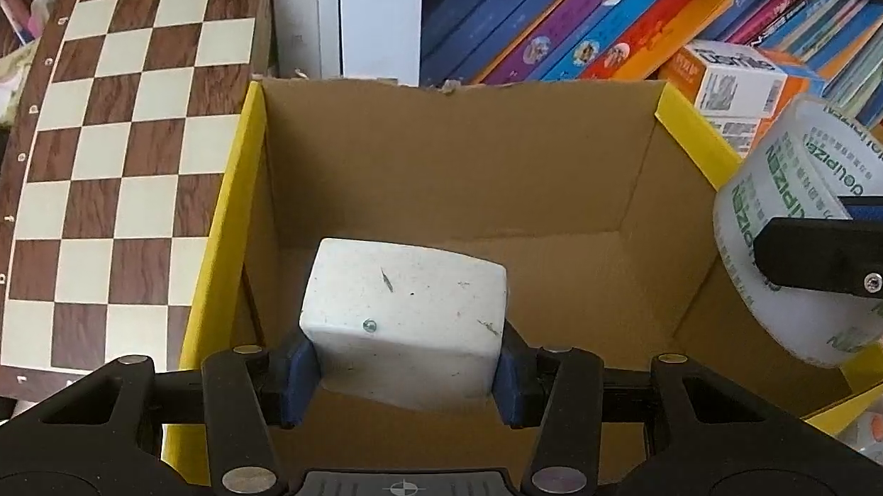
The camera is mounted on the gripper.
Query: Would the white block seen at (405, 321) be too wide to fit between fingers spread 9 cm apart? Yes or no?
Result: no
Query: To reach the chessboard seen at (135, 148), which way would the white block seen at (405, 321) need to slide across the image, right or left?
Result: left
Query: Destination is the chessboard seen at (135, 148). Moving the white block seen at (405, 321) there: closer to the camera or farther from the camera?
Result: farther
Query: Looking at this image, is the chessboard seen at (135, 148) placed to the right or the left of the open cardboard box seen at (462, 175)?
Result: left
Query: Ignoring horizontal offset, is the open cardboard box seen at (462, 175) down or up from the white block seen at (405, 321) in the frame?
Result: up
